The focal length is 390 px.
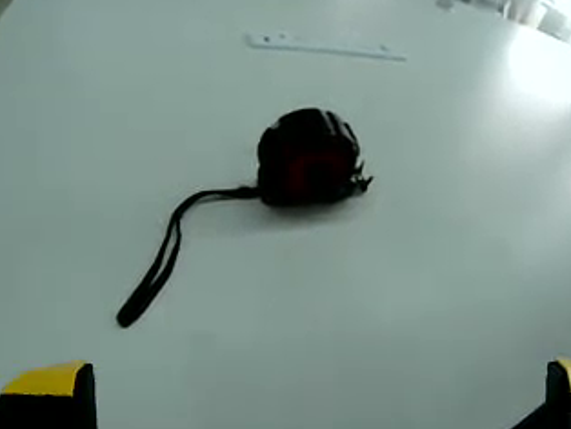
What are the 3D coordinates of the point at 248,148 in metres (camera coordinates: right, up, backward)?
(-0.039, 0.068, -0.394)

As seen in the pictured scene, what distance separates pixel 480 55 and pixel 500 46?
0.229 m

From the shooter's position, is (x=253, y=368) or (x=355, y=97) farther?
(x=355, y=97)

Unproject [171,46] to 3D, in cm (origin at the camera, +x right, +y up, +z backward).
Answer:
(-16.8, 23.3, -49.7)

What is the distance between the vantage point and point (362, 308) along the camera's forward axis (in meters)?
0.302

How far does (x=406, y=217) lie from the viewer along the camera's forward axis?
0.377 meters

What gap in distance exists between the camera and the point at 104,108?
1.270 ft

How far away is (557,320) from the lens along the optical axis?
0.324m

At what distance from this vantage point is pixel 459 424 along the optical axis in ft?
0.805

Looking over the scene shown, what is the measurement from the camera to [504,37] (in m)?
1.056

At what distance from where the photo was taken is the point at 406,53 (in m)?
0.670

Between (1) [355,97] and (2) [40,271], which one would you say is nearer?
(2) [40,271]

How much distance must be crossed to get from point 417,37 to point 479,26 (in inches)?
19.17

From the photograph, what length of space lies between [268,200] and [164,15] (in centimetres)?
42.5

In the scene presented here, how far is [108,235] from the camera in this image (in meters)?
0.295

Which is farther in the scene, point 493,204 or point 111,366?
point 493,204

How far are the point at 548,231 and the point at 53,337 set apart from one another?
1.773ft

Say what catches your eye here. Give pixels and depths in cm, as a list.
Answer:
- tape measure (310,159): 31.0 cm
